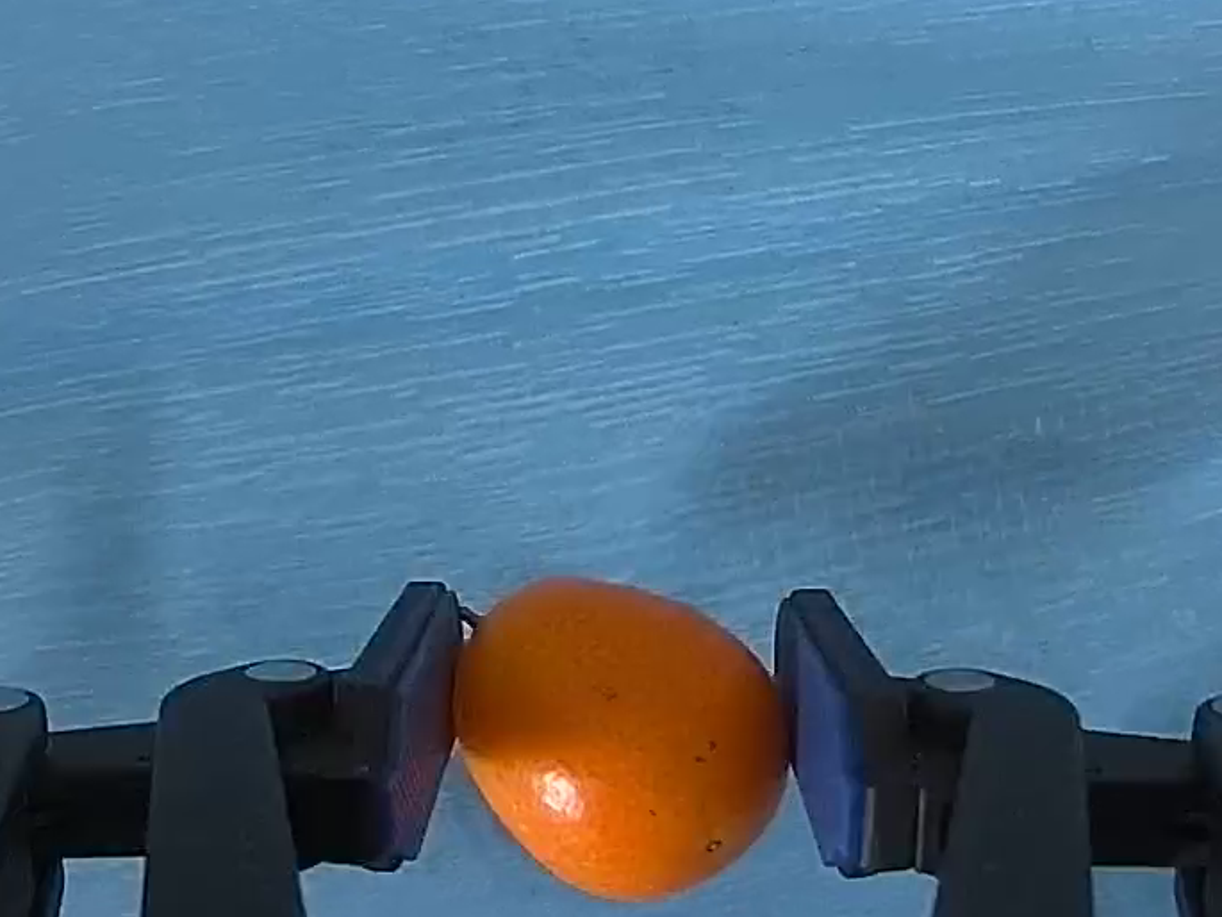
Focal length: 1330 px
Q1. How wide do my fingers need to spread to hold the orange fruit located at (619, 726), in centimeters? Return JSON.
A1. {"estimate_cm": 4}

